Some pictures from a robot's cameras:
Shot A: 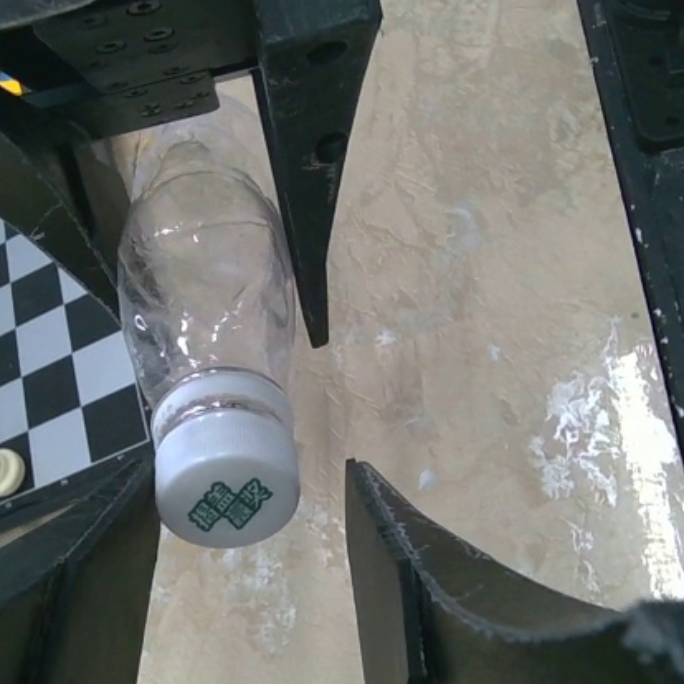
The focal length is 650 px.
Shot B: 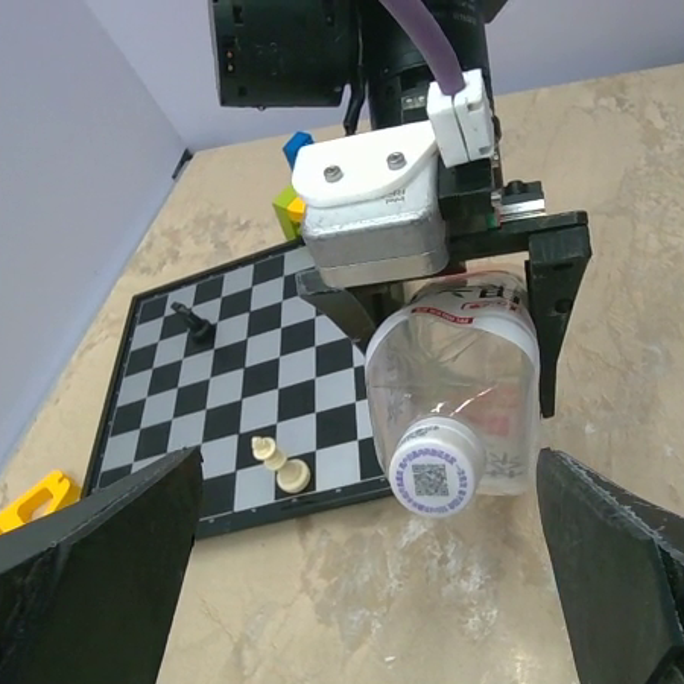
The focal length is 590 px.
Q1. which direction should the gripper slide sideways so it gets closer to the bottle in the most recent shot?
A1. right

